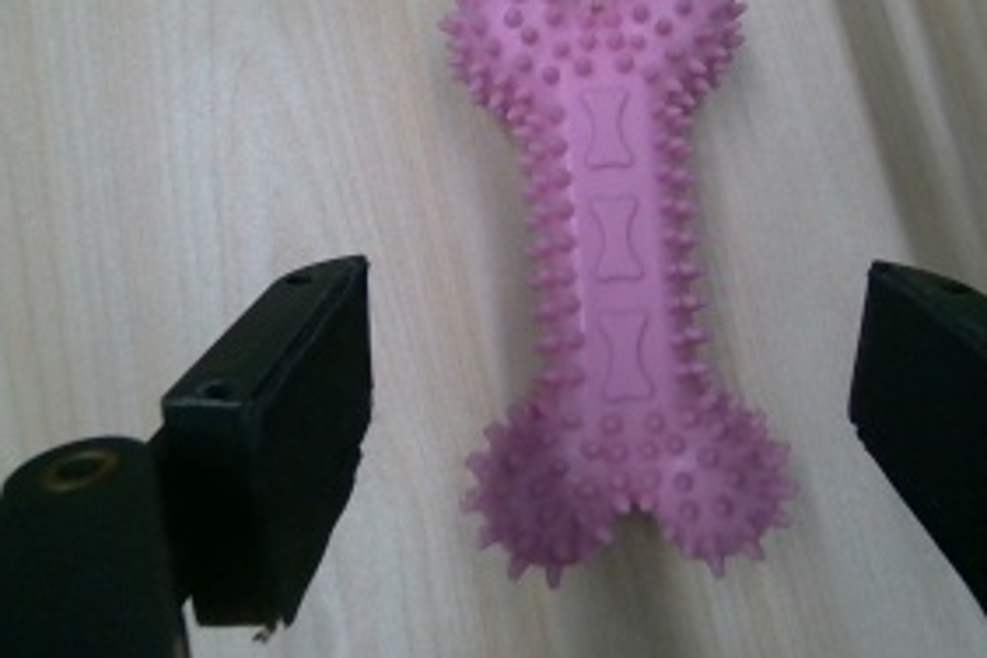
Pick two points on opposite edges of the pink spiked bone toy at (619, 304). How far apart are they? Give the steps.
Physical size ≈ 9.3 cm
Endpoints: (604, 0), (630, 507)
Size in pixels = √((630 - 604)² + (507 - 0)²) = 508 px
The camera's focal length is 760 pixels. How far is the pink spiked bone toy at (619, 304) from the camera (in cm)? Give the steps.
Distance from the camera = focal length · physical size / size in pixels = 760 · 9.3 / 508 = 13.9 cm
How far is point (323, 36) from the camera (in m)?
0.172
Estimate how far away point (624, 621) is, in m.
0.153
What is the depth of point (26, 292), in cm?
16.4
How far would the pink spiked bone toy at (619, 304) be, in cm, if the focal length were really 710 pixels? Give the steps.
Distance from the camera = focal length · physical size / size in pixels = 710 · 9.3 / 508 = 13.0 cm
